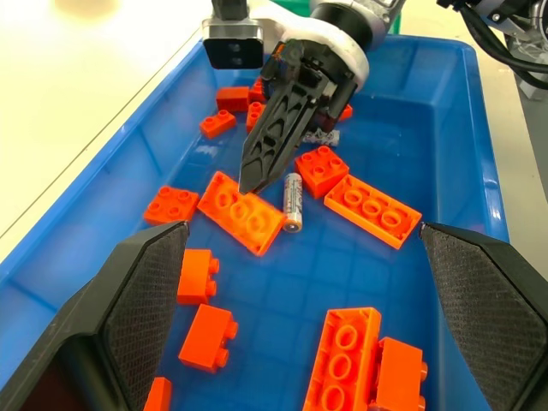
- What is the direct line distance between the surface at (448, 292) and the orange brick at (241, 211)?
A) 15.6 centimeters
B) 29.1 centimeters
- A
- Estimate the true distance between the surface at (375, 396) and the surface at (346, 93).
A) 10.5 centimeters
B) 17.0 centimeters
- B
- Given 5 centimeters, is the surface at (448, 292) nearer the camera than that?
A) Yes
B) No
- B
